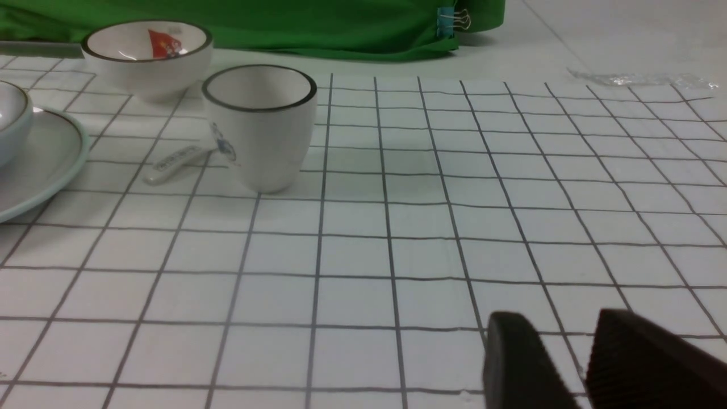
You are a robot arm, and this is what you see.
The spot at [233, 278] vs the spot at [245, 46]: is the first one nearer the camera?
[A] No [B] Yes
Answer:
B
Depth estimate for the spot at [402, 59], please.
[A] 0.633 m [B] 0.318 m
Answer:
A
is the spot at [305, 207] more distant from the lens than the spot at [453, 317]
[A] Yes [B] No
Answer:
A
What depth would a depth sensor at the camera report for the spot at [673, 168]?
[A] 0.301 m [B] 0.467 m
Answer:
B
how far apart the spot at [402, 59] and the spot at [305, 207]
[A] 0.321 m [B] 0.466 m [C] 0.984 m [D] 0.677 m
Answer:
A
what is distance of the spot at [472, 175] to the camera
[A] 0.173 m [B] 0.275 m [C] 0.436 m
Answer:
C
